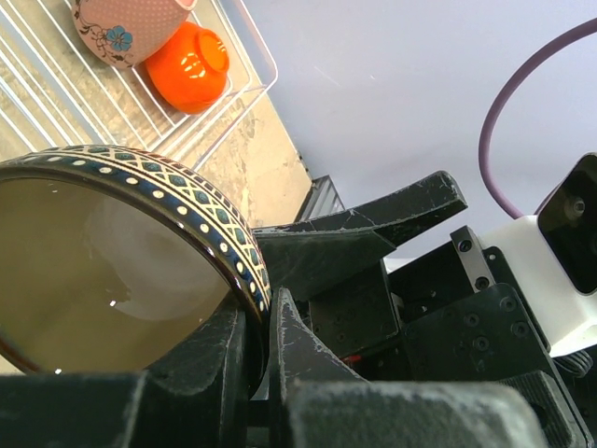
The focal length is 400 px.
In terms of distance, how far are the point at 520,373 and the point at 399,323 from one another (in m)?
0.056

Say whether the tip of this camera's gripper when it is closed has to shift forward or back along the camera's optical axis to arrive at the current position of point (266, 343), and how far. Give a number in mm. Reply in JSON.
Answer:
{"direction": "back", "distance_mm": 58}

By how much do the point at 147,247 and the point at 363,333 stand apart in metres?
0.106

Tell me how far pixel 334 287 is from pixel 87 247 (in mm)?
121

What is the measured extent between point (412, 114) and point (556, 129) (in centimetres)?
23.2

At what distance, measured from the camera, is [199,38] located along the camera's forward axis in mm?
450

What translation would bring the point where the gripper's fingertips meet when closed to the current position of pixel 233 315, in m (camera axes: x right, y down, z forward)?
(-0.004, 0.000, -0.040)

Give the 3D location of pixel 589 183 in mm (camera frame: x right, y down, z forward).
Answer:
(109, -15, 154)

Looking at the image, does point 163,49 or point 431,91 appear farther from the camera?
point 431,91

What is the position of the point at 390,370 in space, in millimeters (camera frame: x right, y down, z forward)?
(41, 66, 181)

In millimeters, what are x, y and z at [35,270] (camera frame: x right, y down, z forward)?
(-102, 18, 151)

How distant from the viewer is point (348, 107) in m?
0.762

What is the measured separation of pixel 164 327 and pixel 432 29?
2.125ft

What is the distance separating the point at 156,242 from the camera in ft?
0.533

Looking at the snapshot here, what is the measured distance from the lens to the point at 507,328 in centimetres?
15.2

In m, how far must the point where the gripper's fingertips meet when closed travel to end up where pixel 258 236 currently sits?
0.037

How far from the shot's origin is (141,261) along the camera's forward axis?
168 mm

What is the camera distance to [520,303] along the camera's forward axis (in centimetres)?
15.3

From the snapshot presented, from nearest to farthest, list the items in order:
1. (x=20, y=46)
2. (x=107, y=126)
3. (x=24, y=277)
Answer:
(x=24, y=277) < (x=20, y=46) < (x=107, y=126)

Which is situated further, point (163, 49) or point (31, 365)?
point (163, 49)

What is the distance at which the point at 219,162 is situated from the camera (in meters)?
0.570

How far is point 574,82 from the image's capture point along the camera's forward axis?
63.0 cm

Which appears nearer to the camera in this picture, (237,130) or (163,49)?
(163,49)

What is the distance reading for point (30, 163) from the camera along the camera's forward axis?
10.4cm

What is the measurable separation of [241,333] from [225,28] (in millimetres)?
663

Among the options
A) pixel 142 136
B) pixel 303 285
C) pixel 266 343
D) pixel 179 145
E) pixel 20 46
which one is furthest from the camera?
pixel 179 145

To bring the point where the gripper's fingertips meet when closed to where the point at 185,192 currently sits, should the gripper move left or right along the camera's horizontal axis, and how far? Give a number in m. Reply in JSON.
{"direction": "left", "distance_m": 0.020}
